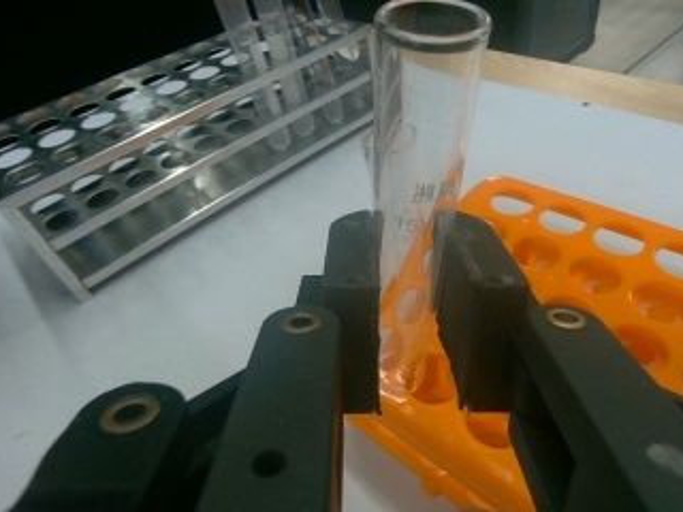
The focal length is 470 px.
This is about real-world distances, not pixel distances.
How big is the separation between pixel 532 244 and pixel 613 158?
0.499 ft

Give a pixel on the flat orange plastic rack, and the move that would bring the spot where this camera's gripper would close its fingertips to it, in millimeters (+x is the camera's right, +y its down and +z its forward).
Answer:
(666,321), offset (90, 15, 32)

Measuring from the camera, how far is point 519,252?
0.176 metres

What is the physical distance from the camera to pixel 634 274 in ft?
0.509

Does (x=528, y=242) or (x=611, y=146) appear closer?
(x=528, y=242)

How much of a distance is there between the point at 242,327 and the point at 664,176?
0.256 metres

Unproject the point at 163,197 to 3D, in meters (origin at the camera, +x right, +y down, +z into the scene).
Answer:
(-0.105, -0.035, 0.283)

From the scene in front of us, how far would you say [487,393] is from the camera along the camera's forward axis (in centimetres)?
8.1

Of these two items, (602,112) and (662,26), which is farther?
(662,26)

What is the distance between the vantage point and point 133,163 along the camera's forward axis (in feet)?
0.910

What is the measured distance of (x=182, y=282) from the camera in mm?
271

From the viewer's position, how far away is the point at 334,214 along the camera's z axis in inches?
11.47

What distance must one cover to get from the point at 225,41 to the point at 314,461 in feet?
1.135

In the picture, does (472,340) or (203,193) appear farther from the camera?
(203,193)

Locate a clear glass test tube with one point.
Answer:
(423,137)

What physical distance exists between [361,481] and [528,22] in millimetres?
1596

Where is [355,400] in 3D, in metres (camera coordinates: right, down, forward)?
(0.003, 0.025, 0.082)

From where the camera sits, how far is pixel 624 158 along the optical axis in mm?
278

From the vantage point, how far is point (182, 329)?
0.803ft
